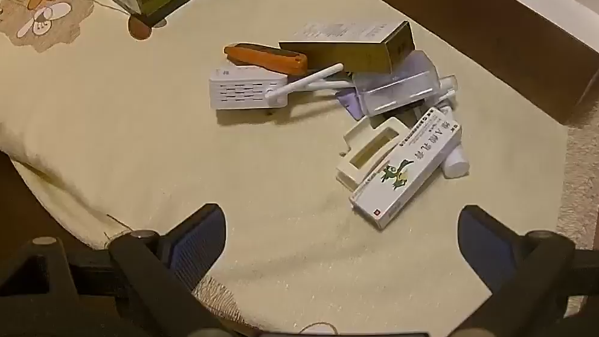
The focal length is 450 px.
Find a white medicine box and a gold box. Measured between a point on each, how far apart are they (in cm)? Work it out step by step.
White medicine box: at (404, 175), depth ≈ 42.2 cm
Gold box: at (355, 49), depth ≈ 46.9 cm
Difference in the image plane ≈ 13.3 cm
Depth difference = 46.9 - 42.2 = 4.7 cm
Total distance = sqrt(difference in the image plane^2 + depth difference^2) = sqrt(13.3^2 + 4.7^2) = 14.1 cm
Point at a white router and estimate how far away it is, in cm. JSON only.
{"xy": [249, 93], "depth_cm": 47.7}
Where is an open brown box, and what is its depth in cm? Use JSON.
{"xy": [476, 2], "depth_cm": 50.3}
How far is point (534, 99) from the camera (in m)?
0.517
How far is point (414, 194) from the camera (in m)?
0.448
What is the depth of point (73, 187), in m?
0.450
